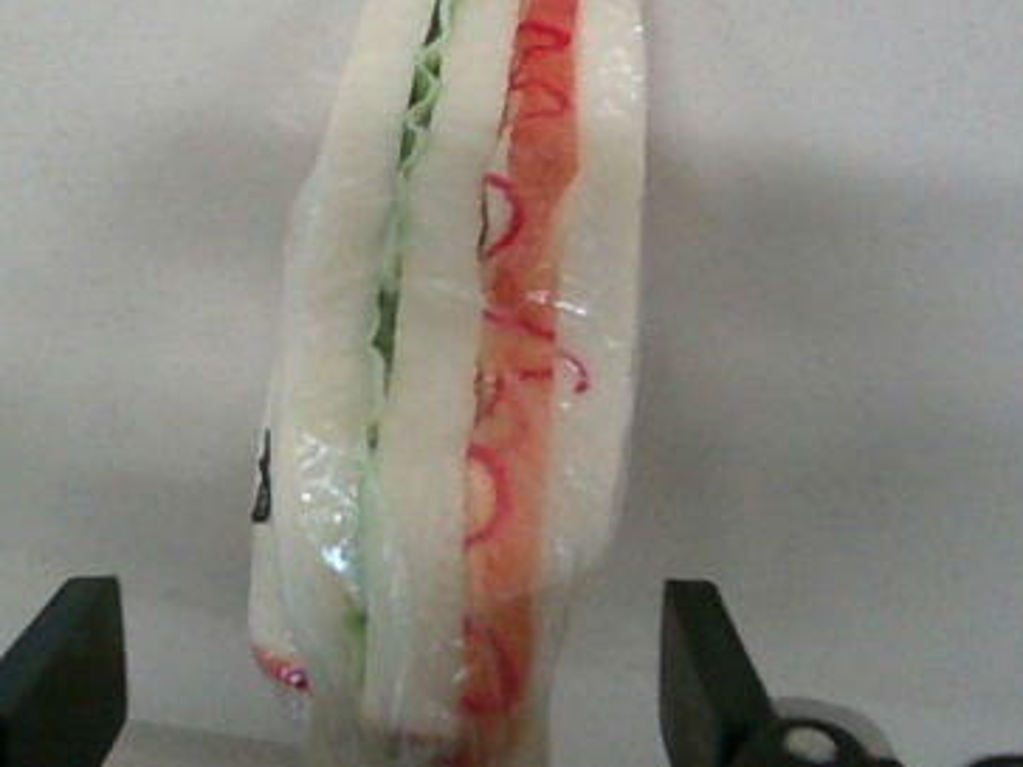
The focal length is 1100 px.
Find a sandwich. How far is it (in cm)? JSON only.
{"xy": [460, 387], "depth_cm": 15.2}
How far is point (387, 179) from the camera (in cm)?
17.2
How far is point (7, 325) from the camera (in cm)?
22.4
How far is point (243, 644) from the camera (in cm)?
24.5
